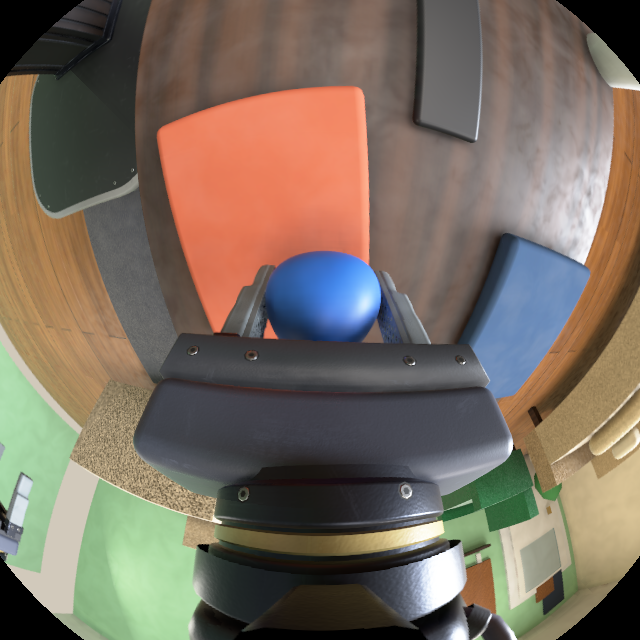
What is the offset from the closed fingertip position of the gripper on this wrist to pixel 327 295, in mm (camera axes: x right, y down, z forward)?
(1, 16, -55)

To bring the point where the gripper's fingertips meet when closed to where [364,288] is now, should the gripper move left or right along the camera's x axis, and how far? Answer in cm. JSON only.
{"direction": "right", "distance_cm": 1.8}

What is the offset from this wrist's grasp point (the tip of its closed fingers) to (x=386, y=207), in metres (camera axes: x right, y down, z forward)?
(0.053, -0.066, 0.018)

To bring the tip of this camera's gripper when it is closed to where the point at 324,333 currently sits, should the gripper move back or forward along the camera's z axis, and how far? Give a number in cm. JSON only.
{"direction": "back", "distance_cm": 5.5}

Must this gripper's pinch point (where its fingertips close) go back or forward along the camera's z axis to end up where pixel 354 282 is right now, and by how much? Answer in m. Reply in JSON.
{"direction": "back", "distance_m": 0.052}

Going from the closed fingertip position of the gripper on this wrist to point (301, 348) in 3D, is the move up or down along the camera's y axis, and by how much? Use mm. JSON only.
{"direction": "down", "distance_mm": 36}

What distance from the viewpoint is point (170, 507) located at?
477mm

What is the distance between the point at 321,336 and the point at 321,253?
0.142 feet

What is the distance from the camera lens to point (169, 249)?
19.9cm

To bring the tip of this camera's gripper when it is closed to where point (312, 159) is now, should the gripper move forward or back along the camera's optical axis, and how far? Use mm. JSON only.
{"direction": "back", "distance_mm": 24}

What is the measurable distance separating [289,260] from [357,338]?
0.172 ft

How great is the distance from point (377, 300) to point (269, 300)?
5.5cm

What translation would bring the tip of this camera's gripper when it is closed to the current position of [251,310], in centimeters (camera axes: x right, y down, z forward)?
(-3.6, 2.3, -4.9)

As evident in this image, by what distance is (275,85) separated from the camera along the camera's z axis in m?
0.117

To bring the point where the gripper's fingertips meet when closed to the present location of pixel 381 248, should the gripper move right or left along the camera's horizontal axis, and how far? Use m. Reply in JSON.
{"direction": "right", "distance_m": 0.052}

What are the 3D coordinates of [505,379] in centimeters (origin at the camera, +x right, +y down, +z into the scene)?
(28.6, 9.2, 28.5)

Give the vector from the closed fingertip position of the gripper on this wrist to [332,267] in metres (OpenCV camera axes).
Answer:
(0.003, 0.003, -0.050)

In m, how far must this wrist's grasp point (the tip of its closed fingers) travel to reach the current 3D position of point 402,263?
0.093

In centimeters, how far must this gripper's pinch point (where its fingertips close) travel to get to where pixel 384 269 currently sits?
8.1

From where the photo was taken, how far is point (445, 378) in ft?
0.222
